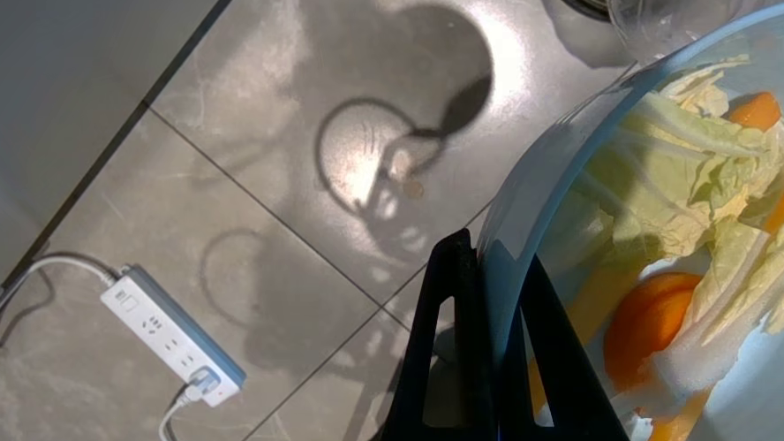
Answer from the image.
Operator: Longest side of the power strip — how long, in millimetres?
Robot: approximately 209 mm
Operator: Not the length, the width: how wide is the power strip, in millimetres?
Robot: approximately 66 mm
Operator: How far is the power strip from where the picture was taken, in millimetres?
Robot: approximately 733 mm
